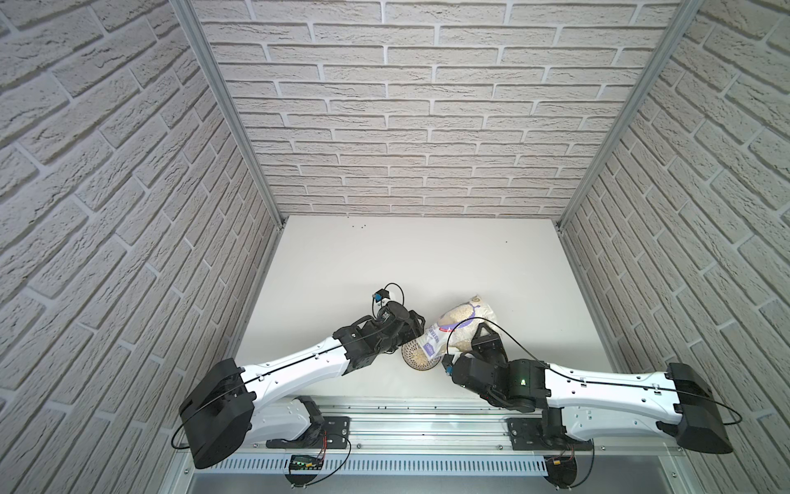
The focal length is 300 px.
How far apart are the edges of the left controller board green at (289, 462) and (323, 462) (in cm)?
8.7
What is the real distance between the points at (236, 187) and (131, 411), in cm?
63.9
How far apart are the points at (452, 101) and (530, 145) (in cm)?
31.6
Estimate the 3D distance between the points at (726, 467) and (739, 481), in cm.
2.9
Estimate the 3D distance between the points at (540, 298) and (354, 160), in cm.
80.4
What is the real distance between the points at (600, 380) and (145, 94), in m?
1.015
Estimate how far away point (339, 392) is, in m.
0.817
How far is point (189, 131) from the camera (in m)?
0.748
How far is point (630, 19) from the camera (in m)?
0.736
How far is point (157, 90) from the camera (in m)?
0.645
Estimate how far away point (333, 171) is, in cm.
108.0
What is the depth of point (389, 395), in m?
0.814
